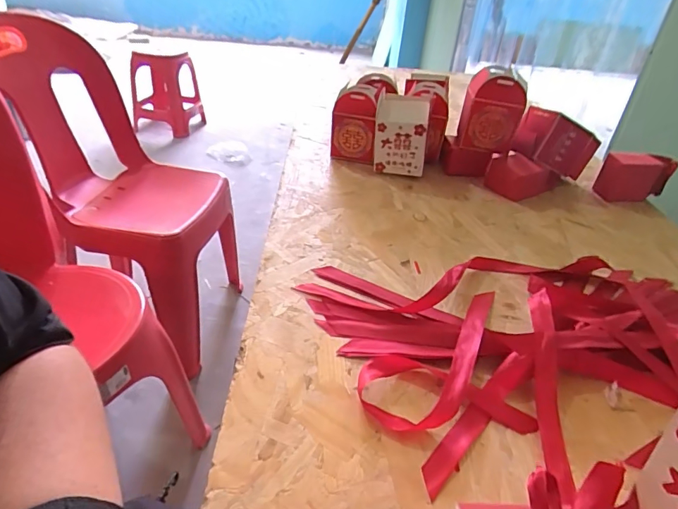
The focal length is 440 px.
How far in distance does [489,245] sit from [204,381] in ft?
3.133

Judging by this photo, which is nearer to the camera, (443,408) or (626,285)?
(443,408)

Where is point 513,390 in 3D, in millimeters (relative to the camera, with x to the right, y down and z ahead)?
(149, 116, 376)

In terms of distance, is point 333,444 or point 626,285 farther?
point 626,285

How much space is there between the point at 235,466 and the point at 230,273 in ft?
4.036

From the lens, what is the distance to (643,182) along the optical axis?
68.3cm

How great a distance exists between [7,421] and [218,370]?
3.542 feet

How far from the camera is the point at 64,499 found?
0.669 feet

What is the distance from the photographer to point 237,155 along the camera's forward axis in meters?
2.365

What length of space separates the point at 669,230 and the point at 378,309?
0.486 m

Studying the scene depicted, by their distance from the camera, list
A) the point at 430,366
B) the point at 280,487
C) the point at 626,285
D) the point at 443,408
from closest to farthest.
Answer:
the point at 280,487
the point at 443,408
the point at 430,366
the point at 626,285

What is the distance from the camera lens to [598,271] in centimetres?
53.2

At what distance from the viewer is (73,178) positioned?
1.144 meters

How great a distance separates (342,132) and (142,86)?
2.205 m

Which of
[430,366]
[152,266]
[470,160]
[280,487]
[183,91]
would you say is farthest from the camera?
[183,91]

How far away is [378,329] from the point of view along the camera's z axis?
43.3cm

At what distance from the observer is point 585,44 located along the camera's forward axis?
1282 mm

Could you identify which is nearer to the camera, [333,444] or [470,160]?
[333,444]

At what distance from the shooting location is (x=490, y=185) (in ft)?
2.262

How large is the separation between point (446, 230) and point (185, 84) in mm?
2296

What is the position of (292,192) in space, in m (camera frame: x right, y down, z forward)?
(-0.069, -0.094, 0.660)

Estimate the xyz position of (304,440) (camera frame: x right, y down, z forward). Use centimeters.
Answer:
(-2.6, 14.1, 33.5)

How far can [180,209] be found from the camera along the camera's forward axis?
1116mm
